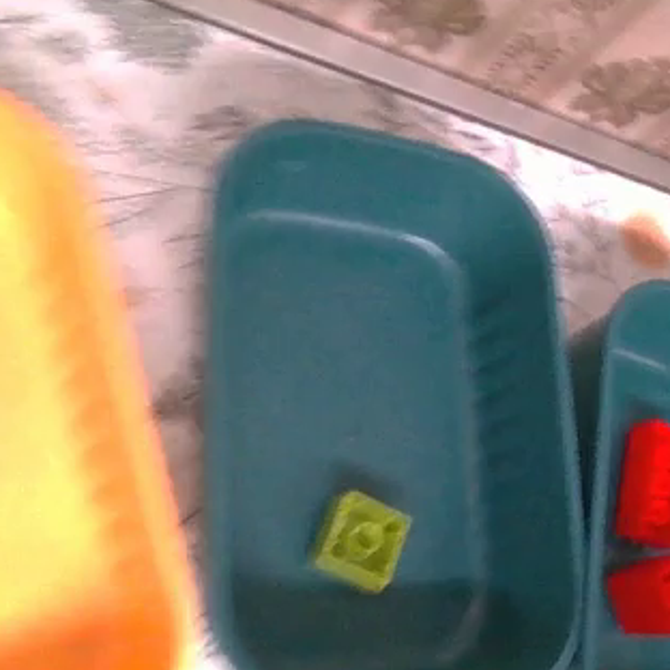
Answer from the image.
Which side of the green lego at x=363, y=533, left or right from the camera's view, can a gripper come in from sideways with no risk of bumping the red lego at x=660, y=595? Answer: left
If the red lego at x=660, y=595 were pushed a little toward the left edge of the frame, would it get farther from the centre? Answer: no
